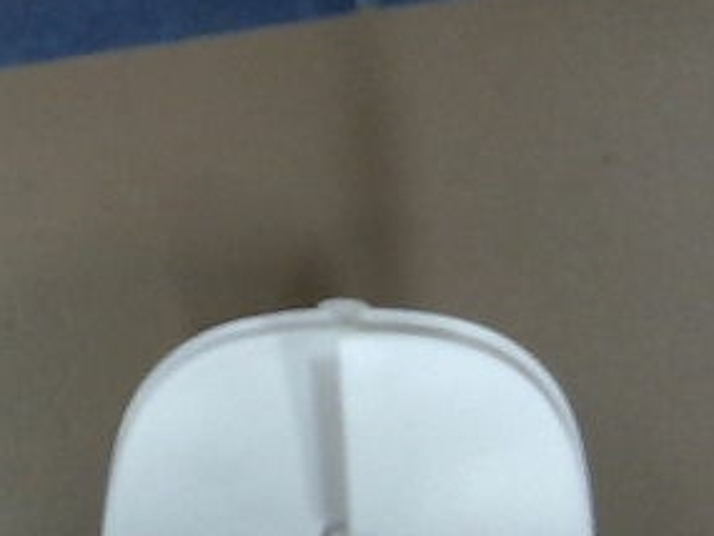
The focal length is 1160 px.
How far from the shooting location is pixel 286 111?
0.495 ft

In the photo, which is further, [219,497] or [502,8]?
[502,8]

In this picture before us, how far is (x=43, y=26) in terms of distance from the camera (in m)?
0.14

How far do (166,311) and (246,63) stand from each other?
3.5 centimetres

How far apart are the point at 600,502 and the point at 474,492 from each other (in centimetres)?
4.5

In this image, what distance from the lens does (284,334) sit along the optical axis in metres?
0.13

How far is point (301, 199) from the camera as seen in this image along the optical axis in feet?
0.51

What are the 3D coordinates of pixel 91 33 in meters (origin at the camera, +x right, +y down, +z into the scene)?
(-0.034, -0.030, 0.146)

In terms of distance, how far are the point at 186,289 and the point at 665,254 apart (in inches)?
2.54

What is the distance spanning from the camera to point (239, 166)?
15.2 cm

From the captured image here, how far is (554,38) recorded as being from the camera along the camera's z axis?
15.2 cm

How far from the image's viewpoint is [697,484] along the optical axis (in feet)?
0.56

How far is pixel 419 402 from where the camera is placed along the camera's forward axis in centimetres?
13.0

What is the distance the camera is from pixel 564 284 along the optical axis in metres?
0.16

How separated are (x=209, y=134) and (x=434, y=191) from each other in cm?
3.1

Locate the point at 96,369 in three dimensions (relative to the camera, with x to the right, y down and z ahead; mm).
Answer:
(-36, 14, 157)

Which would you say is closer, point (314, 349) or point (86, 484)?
point (314, 349)

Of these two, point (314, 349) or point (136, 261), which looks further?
point (136, 261)

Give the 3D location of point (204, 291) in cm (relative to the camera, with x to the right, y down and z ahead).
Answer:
(-2.1, 0.3, 15.6)

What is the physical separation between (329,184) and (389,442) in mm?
40

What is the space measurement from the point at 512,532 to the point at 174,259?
5.6 centimetres
